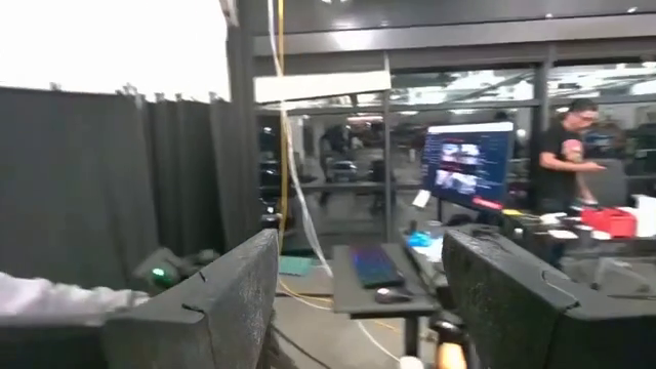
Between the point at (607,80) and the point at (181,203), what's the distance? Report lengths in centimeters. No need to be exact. About 411 centimeters.
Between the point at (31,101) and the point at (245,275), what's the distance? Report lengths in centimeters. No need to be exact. About 227 centimeters.
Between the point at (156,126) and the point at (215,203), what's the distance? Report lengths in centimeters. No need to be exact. About 76 centimeters.
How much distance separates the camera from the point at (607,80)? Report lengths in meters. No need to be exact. About 3.25 meters.
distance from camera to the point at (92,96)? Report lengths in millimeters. About 1947 millimeters.
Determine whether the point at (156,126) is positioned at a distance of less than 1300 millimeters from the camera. No.
